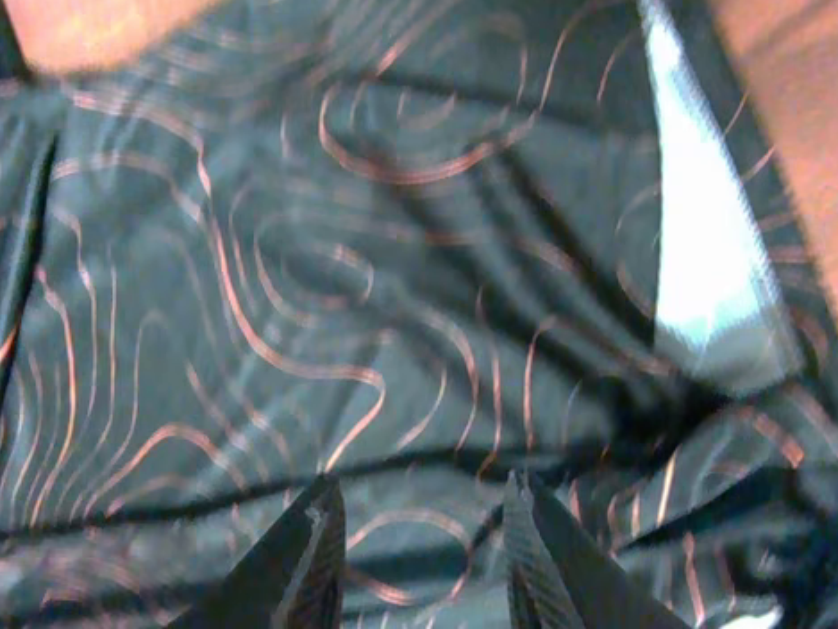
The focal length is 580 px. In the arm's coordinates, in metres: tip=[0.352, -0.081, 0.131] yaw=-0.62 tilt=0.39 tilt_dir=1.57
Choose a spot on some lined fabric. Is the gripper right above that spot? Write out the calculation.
Lined fabric: at (272, 252)
Spot straight below the gripper: (504, 353)
Error right in the image ≈ -0.099 m
Error up in the image ≈ 0.039 m
Image right, in the arm's axes = (cos(yaw), sin(yaw)) = (cos(-0.62), sin(-0.62)) = (0.814, -0.581)
Image up, in the arm's axes = (-sin(yaw), cos(yaw)) = (0.581, 0.814)
Move = error right × image right + error up × image up = -0.099 × (0.814, -0.581) + 0.039 × (0.581, 0.814) = (-0.058, 0.089) m
Target = tip + move = (0.352, -0.081) + (-0.058, 0.089) = (0.294, 0.008) m
Distance to move = √((-0.058)² + 0.089²) = 0.106 m
Lined up (within 0.02 m)? 0.106 ≥ 0.02, so no
